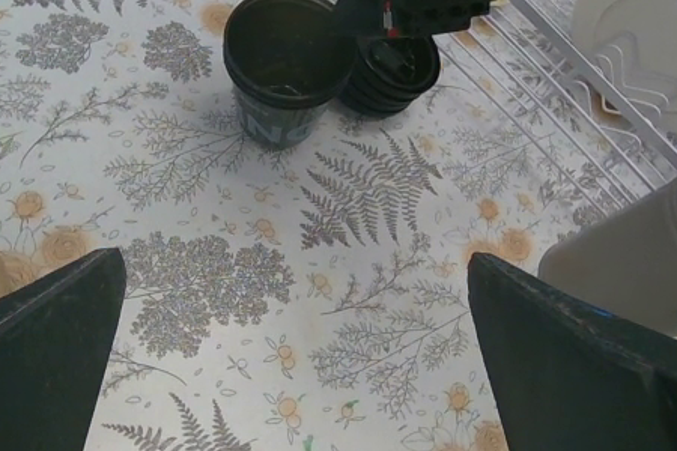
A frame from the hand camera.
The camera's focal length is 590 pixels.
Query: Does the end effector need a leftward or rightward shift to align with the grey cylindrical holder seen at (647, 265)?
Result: Right
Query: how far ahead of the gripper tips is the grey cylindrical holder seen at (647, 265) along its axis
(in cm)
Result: 14.5 cm
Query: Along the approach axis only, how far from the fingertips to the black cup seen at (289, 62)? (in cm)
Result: 28.0 cm
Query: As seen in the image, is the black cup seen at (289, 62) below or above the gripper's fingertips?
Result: Above
